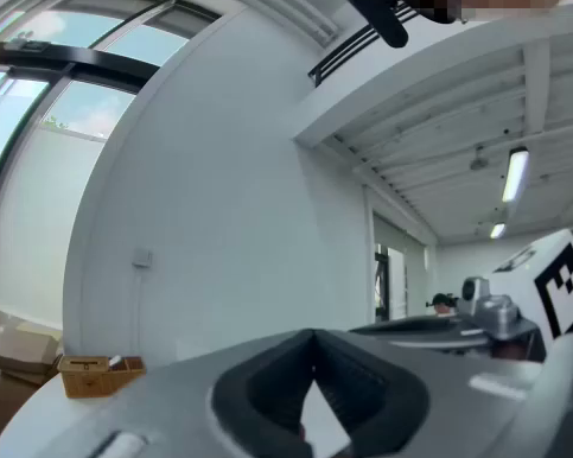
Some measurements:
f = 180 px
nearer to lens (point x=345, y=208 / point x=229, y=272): point x=229, y=272
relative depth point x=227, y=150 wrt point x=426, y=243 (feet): -11.5
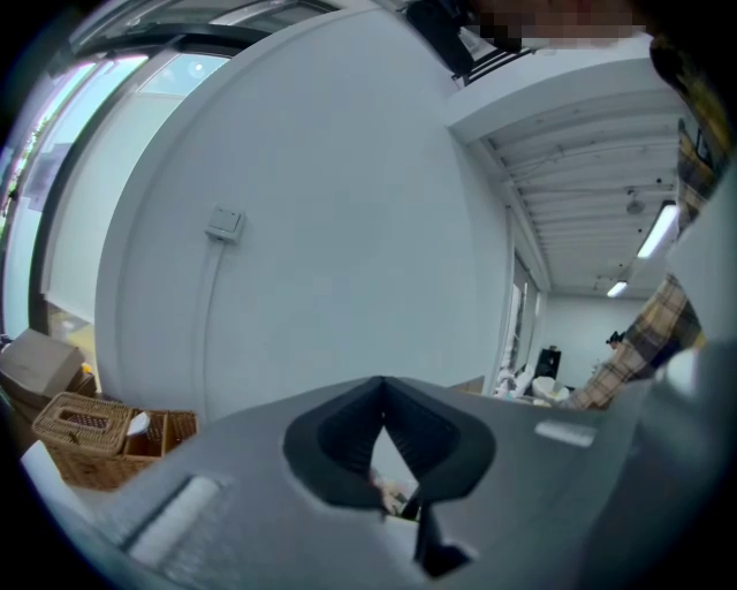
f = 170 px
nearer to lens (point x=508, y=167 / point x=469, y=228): point x=469, y=228
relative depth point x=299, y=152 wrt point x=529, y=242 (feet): -5.7
